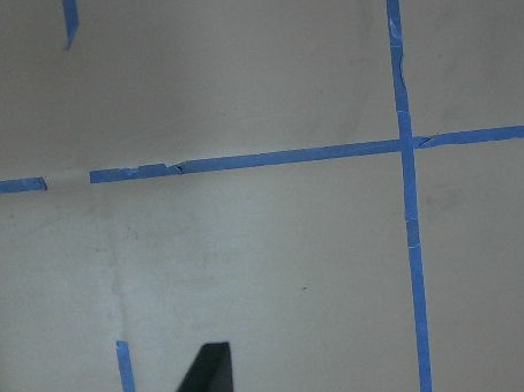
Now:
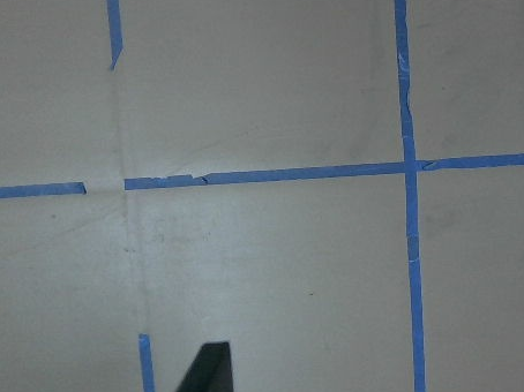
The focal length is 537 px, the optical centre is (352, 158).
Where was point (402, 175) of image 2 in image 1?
[398, 154]
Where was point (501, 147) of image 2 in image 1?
[505, 118]
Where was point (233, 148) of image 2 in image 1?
[210, 131]
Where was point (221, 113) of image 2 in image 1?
[194, 93]
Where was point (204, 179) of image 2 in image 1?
[179, 167]
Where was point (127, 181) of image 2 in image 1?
[93, 174]
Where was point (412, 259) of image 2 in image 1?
[412, 245]
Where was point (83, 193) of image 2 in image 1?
[44, 189]
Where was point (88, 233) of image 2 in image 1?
[52, 233]
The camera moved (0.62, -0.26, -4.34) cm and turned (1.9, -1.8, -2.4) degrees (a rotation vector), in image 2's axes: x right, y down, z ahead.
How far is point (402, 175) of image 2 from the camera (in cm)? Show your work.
In image 1: (398, 154)
Lens distortion: small
Without the rotation = (398, 154) rotated by (-1.9, 1.8, 2.4) degrees = (415, 174)
Parallax in x = 415 - 402 = 13 px
Pixels from centre = 415 - 352 = 63 px
Depth = (focal length * move right - pixels from centre * move ahead) / parallax = (537 * 0.62 - 63 * (-4.34)) / 13 = (332.94 - (-273.42)) / 13 = 606.36 / 13 = 46.6 cm
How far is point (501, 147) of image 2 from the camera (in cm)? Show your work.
In image 1: (505, 118)
Lens distortion: small
Without the rotation = (505, 118) rotated by (-1.9, 1.8, 2.4) degrees = (524, 142)
Parallax in x = 524 - 501 = 23 px
Pixels from centre = 524 - 352 = 172 px
Depth = (focal length * move right - pixels from centre * move ahead) / parallax = (537 * 0.62 - 172 * (-4.34)) / 23 = (332.94 - (-746.48)) / 23 = 1079.42 / 23 = 46.9 cm
